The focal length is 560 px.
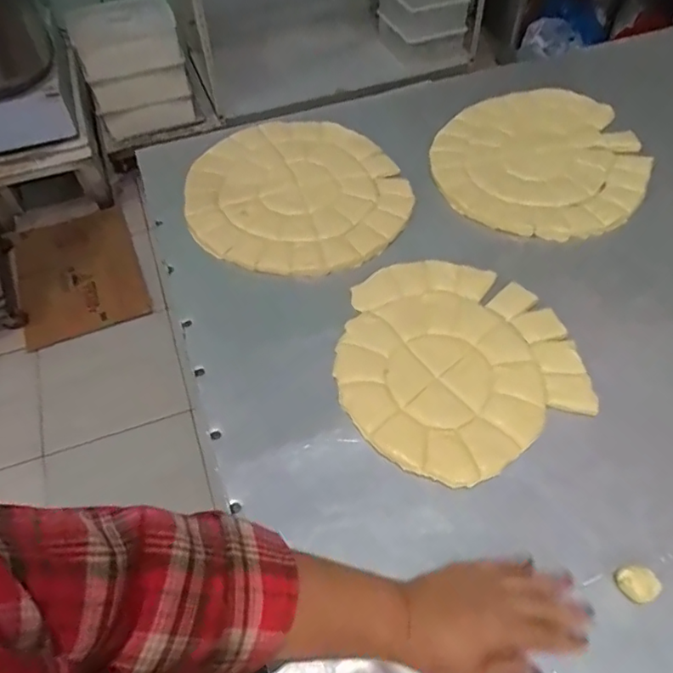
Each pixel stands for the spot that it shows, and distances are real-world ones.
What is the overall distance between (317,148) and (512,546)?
2.118 ft

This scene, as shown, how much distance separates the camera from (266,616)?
1.203 feet

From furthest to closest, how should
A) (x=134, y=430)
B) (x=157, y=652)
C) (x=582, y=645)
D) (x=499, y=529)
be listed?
1. (x=134, y=430)
2. (x=499, y=529)
3. (x=582, y=645)
4. (x=157, y=652)

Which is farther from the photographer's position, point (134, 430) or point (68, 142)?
point (68, 142)

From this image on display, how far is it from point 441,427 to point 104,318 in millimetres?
1595

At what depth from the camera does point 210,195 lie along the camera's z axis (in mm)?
805

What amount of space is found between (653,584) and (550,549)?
83mm

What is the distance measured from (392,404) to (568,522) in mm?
198

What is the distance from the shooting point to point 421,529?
1.709 feet

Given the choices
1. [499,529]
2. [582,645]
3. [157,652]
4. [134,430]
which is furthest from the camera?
[134,430]

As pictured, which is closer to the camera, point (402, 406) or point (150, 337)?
point (402, 406)

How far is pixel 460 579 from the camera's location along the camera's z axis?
45.1 cm

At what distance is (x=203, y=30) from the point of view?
7.689 ft

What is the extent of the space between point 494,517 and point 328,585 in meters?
0.189

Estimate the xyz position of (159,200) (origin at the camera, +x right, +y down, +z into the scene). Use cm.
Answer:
(-33.0, -25.4, 104.4)

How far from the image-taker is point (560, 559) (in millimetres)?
501

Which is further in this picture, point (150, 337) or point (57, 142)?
point (57, 142)

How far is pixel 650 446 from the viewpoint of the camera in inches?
21.90

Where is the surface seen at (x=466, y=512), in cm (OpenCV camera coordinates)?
(12.3, 16.6, 52.8)

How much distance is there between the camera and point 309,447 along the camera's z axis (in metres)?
0.567

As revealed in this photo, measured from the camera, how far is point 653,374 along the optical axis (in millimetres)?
601

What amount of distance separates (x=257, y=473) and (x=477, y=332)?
11.43 inches

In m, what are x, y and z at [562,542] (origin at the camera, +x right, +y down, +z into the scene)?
(0.205, 0.188, 0.511)
